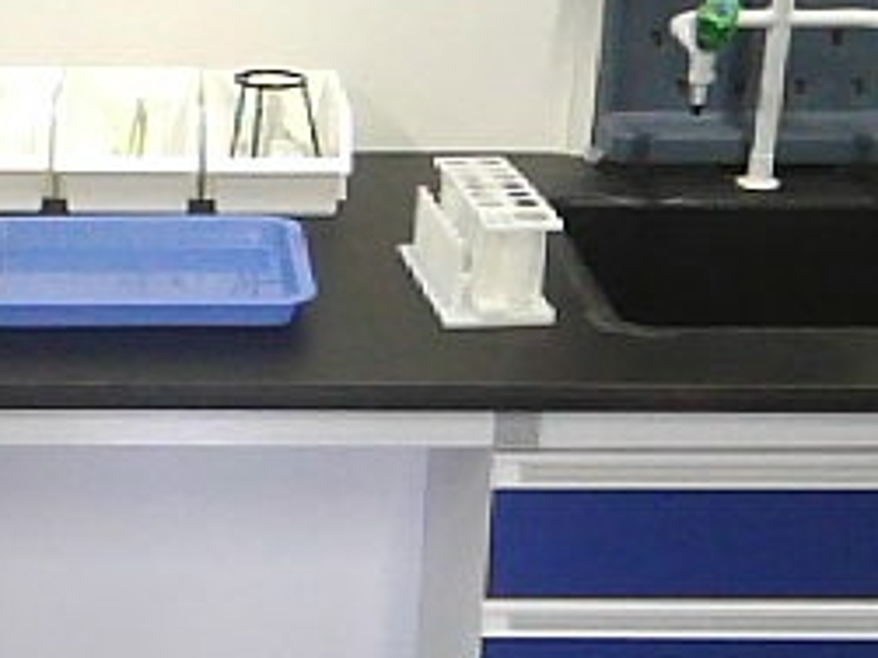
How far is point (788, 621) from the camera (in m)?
1.548
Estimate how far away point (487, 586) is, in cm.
152.7
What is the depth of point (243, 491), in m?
1.863
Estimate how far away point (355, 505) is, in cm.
187.2
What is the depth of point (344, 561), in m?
1.906
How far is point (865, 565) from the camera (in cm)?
153.5
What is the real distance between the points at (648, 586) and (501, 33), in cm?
79.4
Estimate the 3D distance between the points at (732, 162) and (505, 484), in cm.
68.3
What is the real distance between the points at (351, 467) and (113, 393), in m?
0.474
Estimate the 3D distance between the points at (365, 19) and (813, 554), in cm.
86.6
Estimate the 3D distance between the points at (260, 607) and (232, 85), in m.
0.598
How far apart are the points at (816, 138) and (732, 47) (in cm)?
14.9
